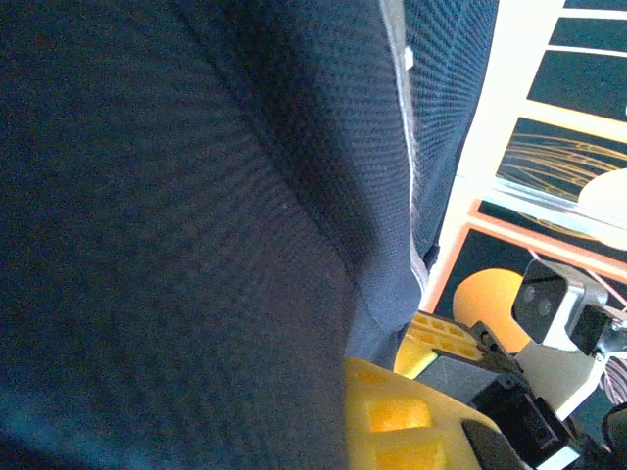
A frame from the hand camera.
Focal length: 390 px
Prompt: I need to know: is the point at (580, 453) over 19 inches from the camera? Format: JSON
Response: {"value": false}

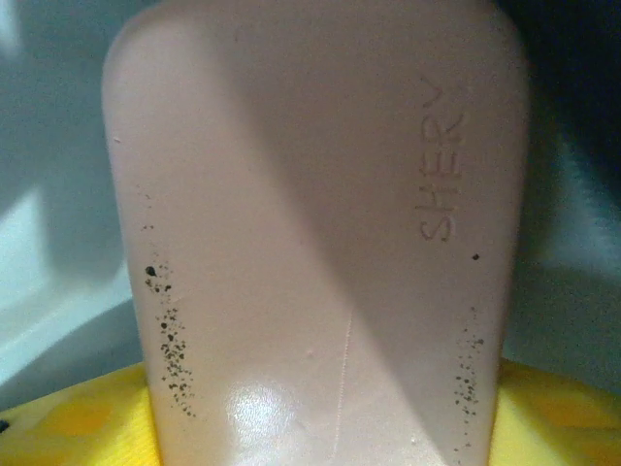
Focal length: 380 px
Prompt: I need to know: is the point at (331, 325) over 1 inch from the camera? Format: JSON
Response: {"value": true}

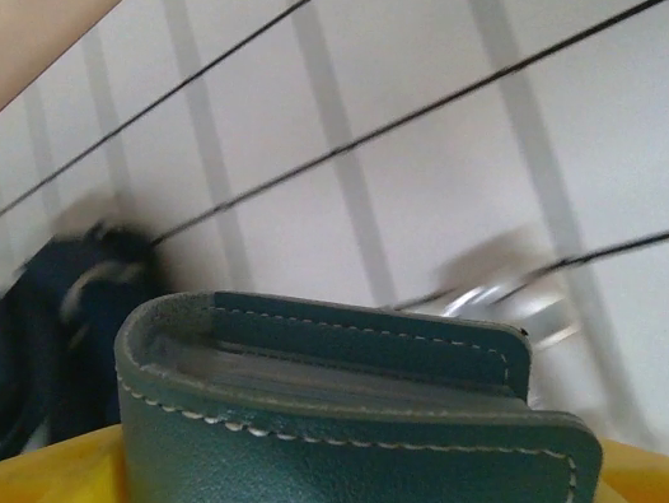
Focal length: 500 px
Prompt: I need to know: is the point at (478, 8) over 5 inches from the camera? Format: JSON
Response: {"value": true}

